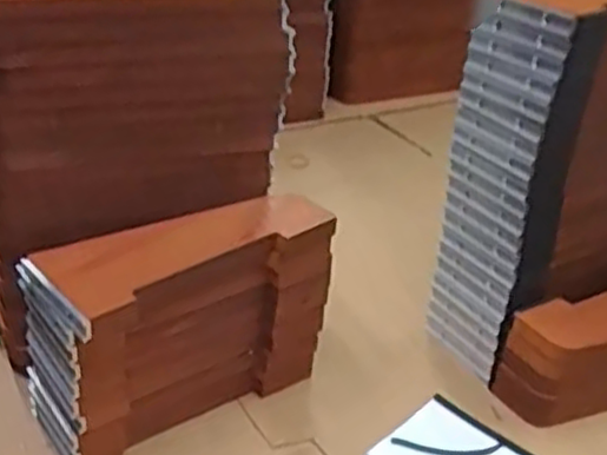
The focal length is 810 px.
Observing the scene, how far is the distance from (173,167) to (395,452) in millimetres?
263

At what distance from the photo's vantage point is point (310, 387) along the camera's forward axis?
2.131 ft

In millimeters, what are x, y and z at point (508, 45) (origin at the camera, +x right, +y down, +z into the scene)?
(144, -128, 570)

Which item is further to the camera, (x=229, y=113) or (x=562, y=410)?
(x=562, y=410)

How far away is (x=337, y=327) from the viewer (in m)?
0.73

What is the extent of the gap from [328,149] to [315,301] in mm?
484

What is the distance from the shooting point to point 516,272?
62.5 cm

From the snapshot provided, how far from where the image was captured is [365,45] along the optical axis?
1177mm

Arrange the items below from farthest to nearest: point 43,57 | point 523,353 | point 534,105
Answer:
point 523,353
point 534,105
point 43,57

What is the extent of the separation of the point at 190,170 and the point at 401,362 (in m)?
0.25

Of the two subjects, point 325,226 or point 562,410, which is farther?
point 562,410

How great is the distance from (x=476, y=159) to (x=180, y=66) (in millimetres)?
241

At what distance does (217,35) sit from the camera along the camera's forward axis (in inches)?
21.11

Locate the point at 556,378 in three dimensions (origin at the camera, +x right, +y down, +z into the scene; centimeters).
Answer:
(18.9, 11.3, 61.5)

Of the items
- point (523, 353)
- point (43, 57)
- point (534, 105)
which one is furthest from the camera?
point (523, 353)

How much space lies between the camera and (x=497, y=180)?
613 mm

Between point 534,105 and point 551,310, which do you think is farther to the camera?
point 551,310

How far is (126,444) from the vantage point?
564 mm

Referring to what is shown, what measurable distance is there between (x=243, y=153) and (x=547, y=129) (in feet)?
0.70

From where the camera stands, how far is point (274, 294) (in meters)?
0.59

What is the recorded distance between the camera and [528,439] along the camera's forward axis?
61.7 cm

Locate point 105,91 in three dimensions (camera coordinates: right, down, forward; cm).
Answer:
(-13.2, -9.1, 52.8)

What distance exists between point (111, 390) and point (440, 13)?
0.85 meters
